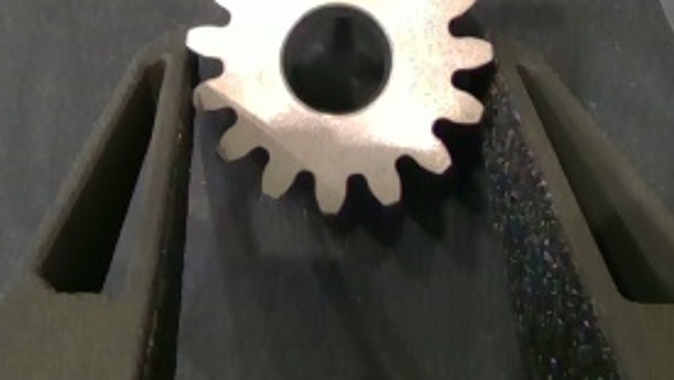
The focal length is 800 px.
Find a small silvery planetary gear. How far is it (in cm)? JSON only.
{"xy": [329, 60], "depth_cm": 12.9}
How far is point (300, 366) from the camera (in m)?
0.136
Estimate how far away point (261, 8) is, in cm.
11.6
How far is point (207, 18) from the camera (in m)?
0.136
